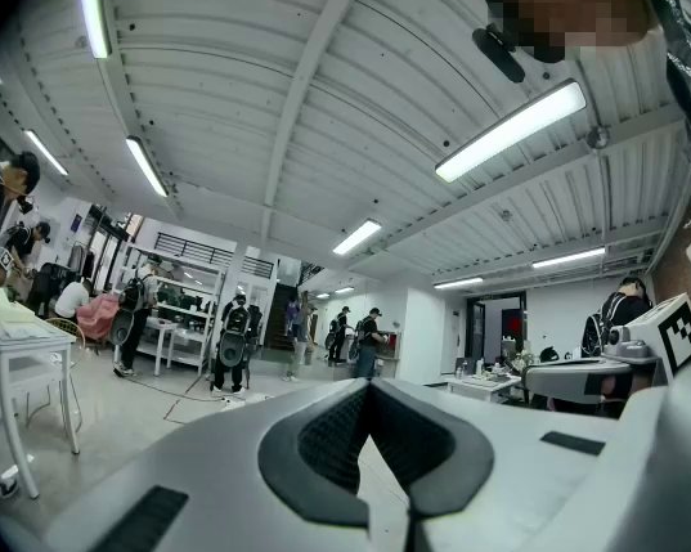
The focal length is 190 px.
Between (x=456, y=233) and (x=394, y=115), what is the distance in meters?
2.117

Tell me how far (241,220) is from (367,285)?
12.408ft

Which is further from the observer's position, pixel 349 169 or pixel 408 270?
pixel 408 270

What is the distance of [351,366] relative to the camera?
4394mm

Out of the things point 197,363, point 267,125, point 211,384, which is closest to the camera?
point 267,125

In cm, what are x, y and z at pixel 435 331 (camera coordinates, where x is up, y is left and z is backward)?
(-143.6, -231.8, -453.3)

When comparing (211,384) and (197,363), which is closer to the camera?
(211,384)

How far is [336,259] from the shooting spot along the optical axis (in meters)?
4.733

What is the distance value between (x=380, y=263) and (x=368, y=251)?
1.296 metres

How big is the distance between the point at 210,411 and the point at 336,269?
3.707 m

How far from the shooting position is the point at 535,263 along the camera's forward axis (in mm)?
2351

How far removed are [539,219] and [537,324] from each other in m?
3.234

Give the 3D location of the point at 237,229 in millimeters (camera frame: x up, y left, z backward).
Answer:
(1018, 2367, -3967)

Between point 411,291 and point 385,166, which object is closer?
point 385,166

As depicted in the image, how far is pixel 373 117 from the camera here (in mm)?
1402

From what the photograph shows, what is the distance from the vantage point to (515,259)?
286.6cm

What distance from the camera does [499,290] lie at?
13.410ft

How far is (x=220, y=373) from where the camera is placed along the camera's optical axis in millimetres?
2356

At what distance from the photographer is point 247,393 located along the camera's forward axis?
8.221 feet

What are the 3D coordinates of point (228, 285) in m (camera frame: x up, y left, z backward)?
(-0.165, 2.386, -3.679)

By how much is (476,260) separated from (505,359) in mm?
2057

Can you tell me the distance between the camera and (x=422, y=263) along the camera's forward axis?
412.8cm

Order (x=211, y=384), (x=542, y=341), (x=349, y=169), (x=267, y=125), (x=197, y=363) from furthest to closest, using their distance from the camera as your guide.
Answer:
(x=542, y=341) > (x=197, y=363) > (x=211, y=384) > (x=349, y=169) > (x=267, y=125)
